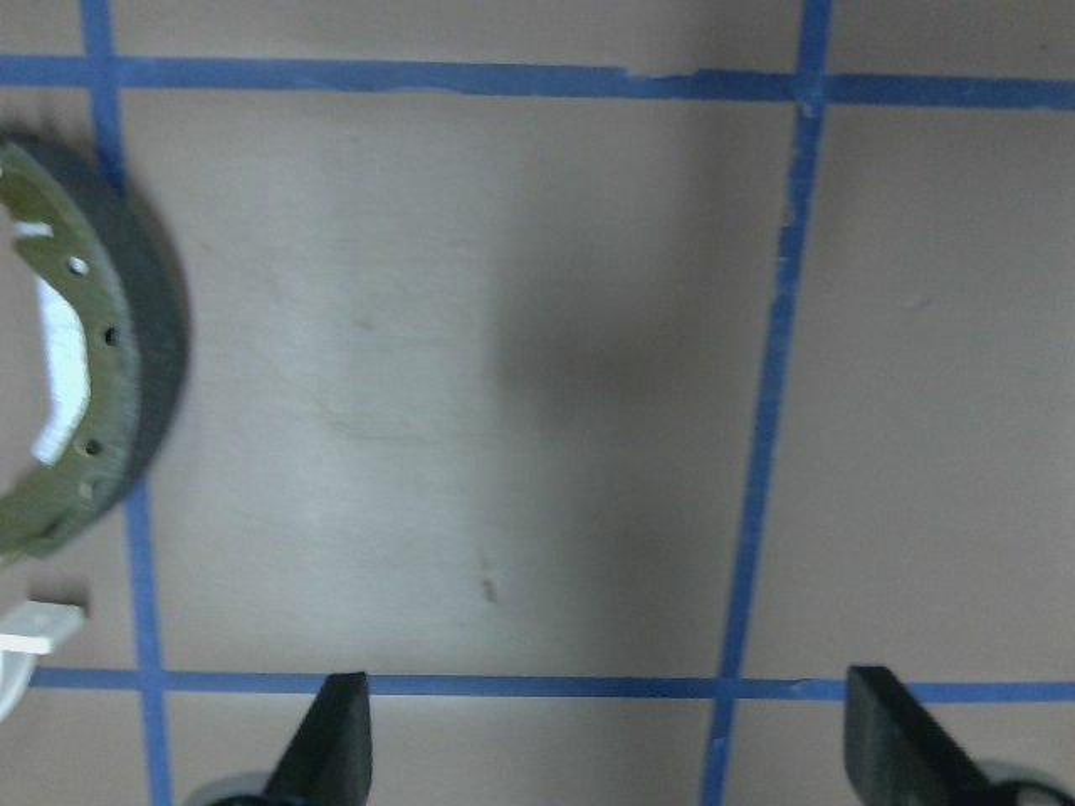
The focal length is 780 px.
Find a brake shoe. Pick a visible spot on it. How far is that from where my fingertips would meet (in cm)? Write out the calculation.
Where the fingertips would meet: pixel (602, 685), depth ≈ 16.0 cm
Brake shoe: pixel (84, 422), depth ≈ 27.7 cm
Ahead = object depth - fingertip depth = 27.7 - 16.0 = 11.7 cm
Right of the fingertips ≈ -17.5 cm
Down from the fingertips ≈ -5.2 cm
Total distance = √(ahead² + right² + down²) = √(11.7² + (-17.5)² + (-5.2)²) = 21.7 cm
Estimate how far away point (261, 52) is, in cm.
26.2
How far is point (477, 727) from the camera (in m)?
0.336
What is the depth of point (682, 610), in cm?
32.3
